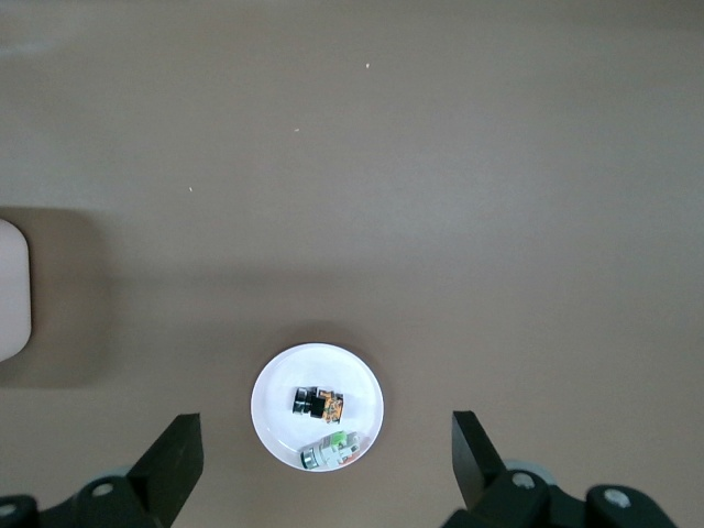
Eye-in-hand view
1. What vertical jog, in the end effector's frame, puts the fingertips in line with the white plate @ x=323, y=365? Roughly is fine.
Down: 0.13 meters.
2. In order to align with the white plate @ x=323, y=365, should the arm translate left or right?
Left.
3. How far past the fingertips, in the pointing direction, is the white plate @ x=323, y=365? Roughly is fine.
0.42 meters.
